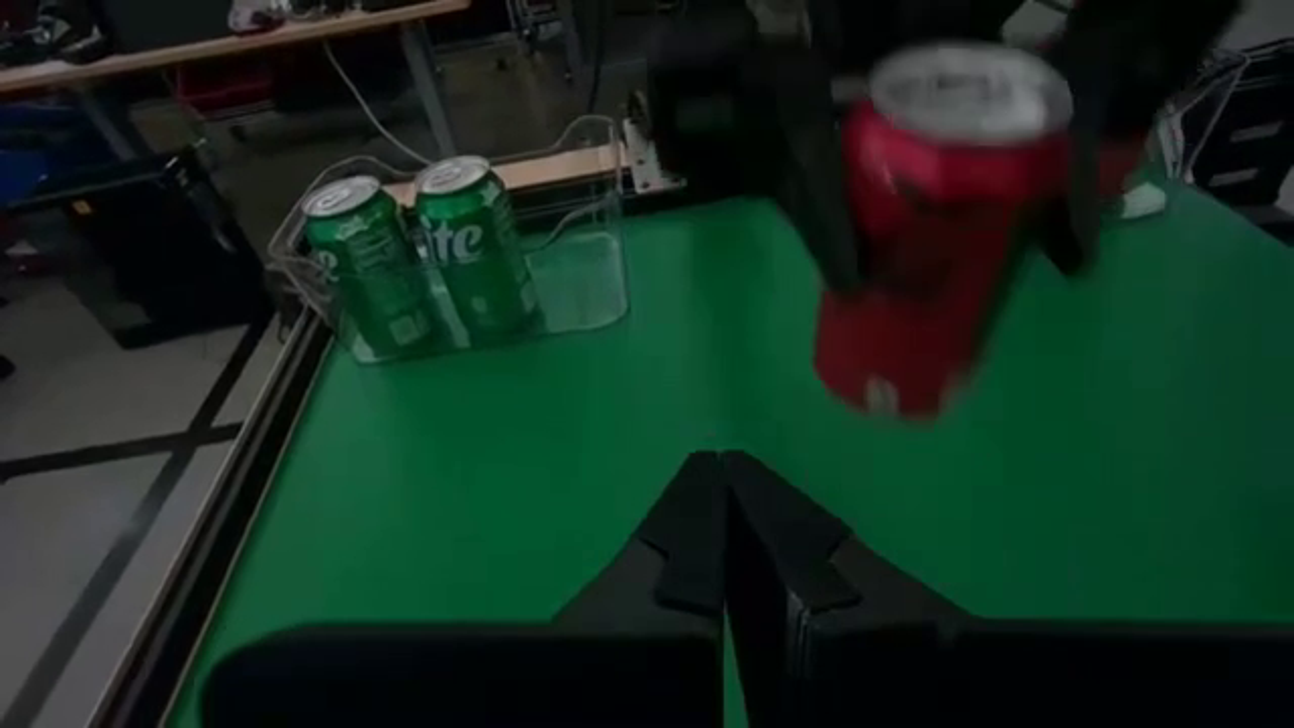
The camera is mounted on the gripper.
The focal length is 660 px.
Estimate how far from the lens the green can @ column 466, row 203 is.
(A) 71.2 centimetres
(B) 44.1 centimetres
(B)
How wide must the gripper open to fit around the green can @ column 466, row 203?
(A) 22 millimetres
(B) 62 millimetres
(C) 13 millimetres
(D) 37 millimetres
(B)
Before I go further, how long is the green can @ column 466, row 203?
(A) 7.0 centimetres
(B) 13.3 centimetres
(B)
